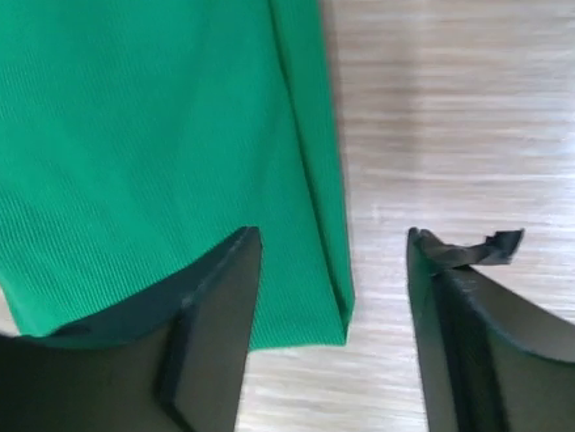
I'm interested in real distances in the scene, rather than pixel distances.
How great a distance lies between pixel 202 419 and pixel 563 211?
0.154 m

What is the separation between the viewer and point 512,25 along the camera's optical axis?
0.551ft

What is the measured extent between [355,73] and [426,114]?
3.1cm

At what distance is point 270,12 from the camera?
0.590 ft

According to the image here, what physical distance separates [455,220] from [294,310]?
0.075 m

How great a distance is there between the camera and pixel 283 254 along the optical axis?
0.682 ft

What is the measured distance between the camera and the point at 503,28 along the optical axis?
16.9 centimetres

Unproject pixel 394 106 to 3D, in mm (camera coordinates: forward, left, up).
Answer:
(190, -41, 42)

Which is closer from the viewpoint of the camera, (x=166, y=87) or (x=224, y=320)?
(x=224, y=320)

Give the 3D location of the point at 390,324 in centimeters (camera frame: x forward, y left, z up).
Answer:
(22.3, -4.5, -4.7)

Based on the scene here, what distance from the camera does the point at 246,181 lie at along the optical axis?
0.639 ft

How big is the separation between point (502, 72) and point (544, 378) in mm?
148

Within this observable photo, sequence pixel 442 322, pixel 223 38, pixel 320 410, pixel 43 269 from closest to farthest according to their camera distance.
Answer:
pixel 442 322, pixel 223 38, pixel 43 269, pixel 320 410

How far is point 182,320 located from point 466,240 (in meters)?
0.144

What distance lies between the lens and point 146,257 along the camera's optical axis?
8.26 inches

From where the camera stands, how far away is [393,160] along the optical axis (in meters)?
0.198

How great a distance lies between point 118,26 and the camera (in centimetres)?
17.5

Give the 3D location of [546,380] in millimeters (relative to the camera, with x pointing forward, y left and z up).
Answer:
(53, -28, -18)

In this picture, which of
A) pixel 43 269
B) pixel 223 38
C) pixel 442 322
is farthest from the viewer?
pixel 43 269

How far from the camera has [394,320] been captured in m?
0.222

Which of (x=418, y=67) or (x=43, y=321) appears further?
(x=43, y=321)

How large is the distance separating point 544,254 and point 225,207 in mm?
125

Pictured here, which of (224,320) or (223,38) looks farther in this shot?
(223,38)
